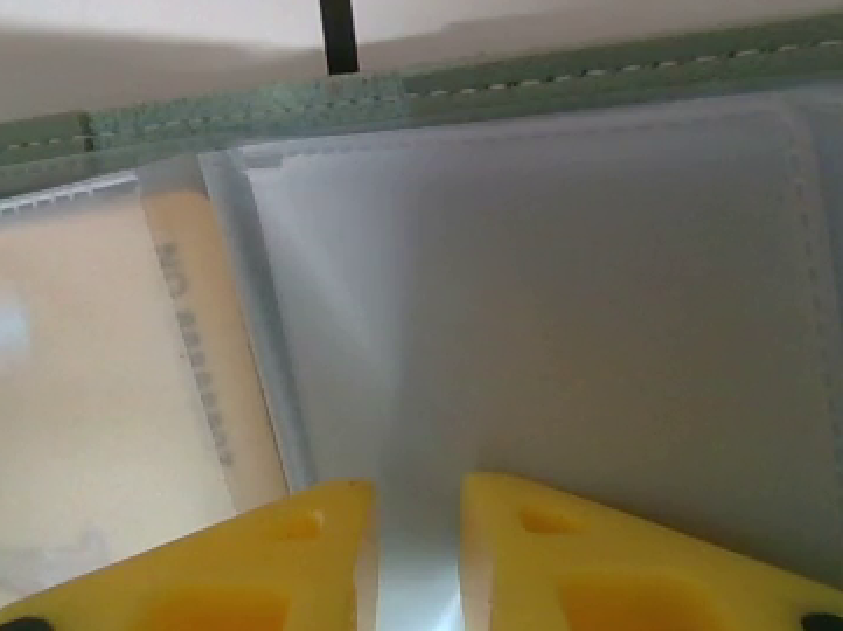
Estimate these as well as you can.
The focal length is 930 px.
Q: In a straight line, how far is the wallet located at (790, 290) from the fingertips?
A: 4.6 centimetres
